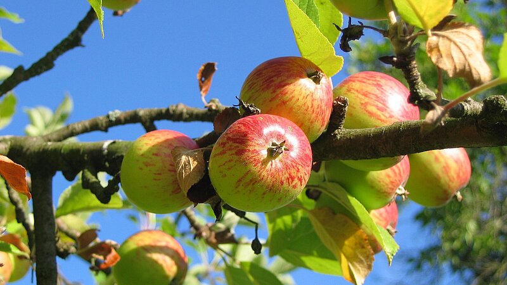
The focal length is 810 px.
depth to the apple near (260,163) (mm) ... 460
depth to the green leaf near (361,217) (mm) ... 570
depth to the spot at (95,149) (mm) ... 655
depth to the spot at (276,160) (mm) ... 463
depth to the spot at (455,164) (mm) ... 643
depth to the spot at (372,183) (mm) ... 586
